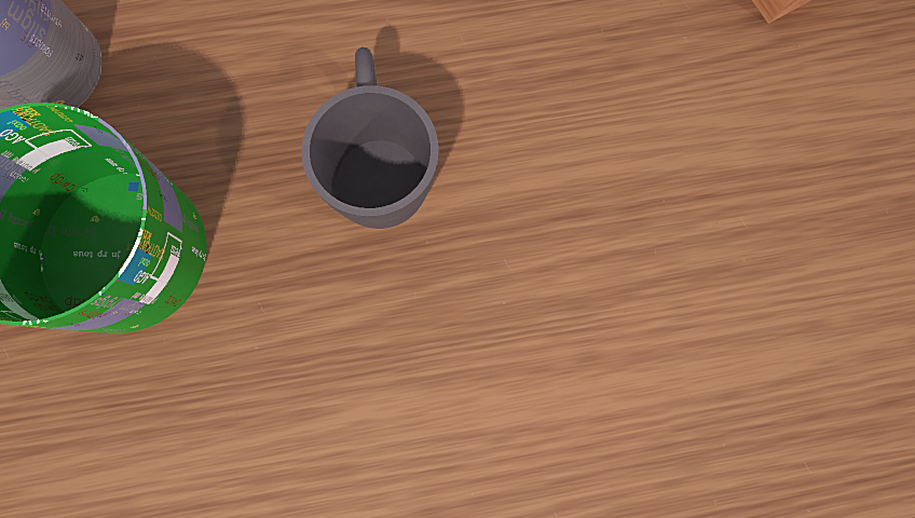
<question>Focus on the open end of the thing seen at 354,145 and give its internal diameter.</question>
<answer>0.066 m.</answer>
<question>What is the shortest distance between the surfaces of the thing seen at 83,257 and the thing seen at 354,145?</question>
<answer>0.071 m.</answer>
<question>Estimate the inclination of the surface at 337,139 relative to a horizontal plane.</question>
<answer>82°.</answer>
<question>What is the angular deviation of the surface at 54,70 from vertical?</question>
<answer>0°.</answer>
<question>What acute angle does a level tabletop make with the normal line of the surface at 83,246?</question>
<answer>90°.</answer>
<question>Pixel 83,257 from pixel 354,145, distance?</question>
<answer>0.177 m.</answer>
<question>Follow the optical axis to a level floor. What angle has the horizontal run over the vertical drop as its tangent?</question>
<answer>11°.</answer>
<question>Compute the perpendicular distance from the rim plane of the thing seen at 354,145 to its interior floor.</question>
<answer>0.057 m.</answer>
